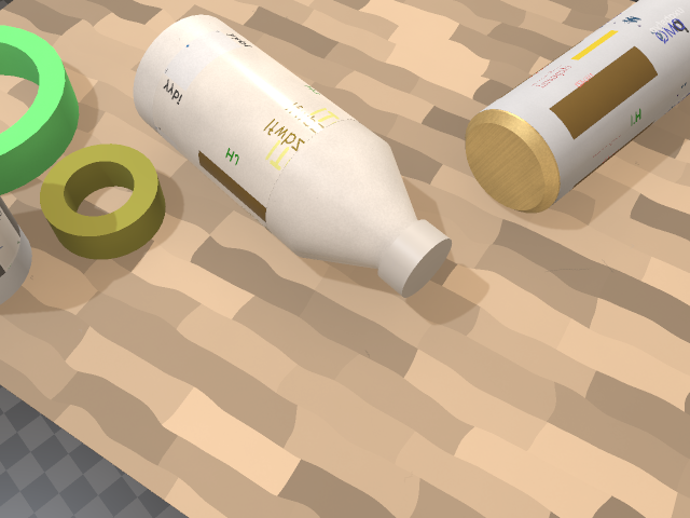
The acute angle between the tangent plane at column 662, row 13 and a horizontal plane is 7°.
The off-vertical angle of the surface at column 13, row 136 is 90°.
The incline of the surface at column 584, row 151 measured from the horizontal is 59°.
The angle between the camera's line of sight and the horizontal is 58°.
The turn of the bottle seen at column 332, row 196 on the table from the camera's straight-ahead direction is 48°.
